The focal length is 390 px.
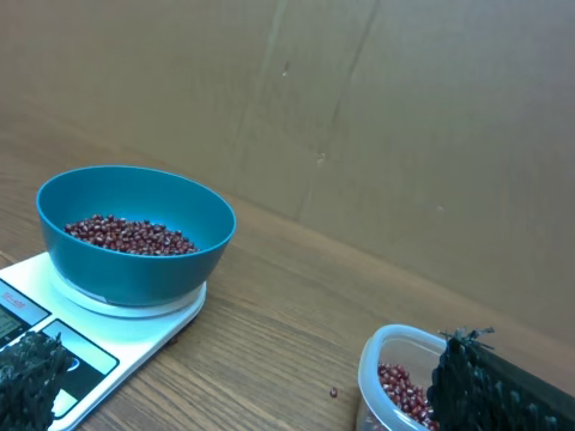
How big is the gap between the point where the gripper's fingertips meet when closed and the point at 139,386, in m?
0.24

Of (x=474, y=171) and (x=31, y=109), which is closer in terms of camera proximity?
(x=474, y=171)

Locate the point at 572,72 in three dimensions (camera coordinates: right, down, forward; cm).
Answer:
(34.7, -17.6, 50.3)

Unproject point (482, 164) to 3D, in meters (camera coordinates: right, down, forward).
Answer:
(0.267, -0.070, 0.559)

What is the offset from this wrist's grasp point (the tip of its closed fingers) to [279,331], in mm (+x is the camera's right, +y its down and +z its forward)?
(0, 84, 306)

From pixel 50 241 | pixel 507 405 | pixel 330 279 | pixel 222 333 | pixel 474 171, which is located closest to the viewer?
pixel 507 405

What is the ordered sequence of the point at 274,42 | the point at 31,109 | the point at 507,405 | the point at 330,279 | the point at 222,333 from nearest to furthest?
the point at 507,405
the point at 222,333
the point at 330,279
the point at 274,42
the point at 31,109

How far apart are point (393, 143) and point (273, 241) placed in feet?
0.75

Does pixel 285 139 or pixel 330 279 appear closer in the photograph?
pixel 330 279

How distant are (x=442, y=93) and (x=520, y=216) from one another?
0.655 ft

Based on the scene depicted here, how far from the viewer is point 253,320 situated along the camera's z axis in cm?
40.2

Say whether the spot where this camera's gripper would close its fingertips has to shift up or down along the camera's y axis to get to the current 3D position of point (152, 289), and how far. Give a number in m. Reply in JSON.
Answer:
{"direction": "down", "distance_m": 0.022}

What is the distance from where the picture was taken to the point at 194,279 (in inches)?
12.21

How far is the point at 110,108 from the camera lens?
0.73 metres

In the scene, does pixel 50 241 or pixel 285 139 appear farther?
pixel 285 139

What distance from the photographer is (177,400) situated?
291 mm

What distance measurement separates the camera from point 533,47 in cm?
50.8

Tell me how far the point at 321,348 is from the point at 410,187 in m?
0.31

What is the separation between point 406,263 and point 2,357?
2.006ft

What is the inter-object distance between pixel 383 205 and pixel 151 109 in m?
0.45

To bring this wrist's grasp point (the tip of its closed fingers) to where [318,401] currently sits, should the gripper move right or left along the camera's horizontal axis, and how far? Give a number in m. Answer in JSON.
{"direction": "right", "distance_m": 0.034}

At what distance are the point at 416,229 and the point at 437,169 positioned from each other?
95 millimetres

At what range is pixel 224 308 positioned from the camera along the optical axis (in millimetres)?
405

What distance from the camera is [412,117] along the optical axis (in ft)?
1.88

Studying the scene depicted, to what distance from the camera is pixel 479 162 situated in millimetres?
560

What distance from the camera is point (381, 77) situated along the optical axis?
0.57 metres

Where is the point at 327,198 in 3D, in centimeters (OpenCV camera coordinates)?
(6.4, -2.8, 64.3)
